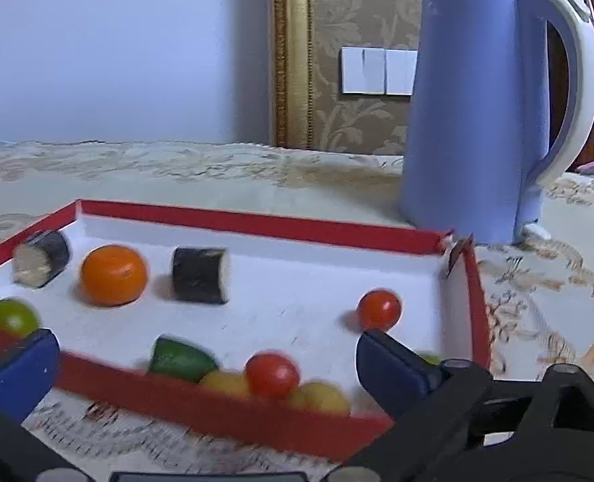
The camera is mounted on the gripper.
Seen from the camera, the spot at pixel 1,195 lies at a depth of 50.9 cm.
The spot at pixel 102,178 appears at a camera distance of 55.6 cm.
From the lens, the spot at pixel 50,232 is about 33.7 cm away.
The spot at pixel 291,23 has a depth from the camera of 86.1 cm.
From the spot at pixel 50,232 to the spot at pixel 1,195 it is 24.0 cm.
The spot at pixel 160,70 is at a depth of 96.5 cm.
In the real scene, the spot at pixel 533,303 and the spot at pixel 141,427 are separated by 27.4 cm, point to point.
